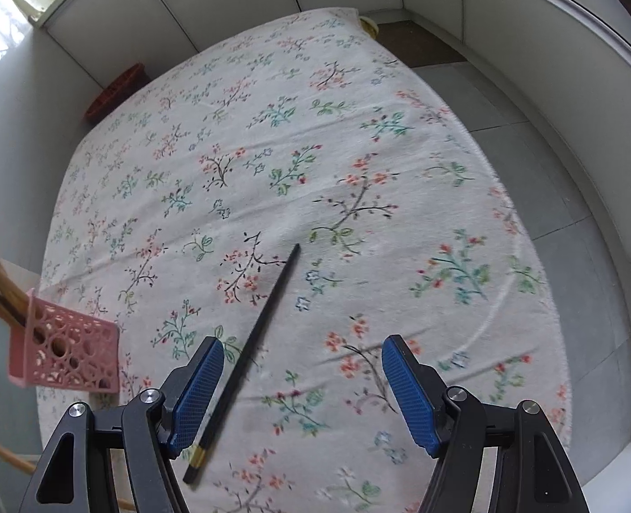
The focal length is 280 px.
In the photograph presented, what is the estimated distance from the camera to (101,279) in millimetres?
235

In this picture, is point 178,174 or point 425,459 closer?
point 425,459

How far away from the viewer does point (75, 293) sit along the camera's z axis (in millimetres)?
244

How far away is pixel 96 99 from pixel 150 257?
93.9 cm

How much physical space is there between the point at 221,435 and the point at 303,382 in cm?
7.1

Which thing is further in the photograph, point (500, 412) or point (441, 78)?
point (441, 78)

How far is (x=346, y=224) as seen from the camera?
179mm

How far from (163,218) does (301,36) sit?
30.7 centimetres

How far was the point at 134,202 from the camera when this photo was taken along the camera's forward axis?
25.6cm

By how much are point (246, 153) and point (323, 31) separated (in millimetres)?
239

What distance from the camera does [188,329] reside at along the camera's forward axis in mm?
183

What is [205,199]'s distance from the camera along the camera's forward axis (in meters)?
0.23

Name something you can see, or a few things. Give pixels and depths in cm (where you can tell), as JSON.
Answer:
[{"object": "black chopstick", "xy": [253, 344], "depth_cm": 16.6}, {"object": "grey tiled floor", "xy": [541, 185]}, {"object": "cloth", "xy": [347, 133], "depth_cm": 20.8}]

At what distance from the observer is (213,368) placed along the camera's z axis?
0.10 metres

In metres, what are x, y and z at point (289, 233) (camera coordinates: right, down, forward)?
(-0.018, -0.016, 0.187)

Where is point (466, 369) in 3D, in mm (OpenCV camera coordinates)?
(84, 61, 127)

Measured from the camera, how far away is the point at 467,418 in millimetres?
61

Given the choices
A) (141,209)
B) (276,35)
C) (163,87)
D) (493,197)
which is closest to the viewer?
(493,197)
